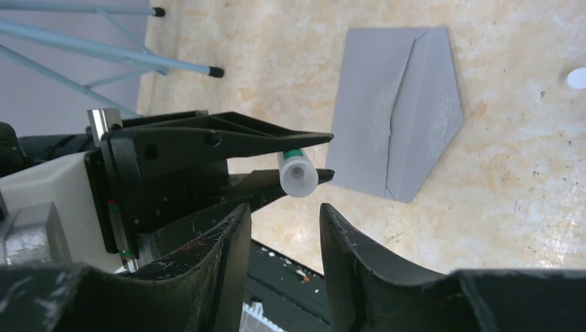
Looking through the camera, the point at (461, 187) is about 0.354 m away.
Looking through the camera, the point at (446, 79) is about 0.348 m away.
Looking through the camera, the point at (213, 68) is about 0.531 m away.
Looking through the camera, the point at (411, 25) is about 0.376 m away.
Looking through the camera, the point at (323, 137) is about 0.188 m away.
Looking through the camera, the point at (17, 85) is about 0.560 m away.
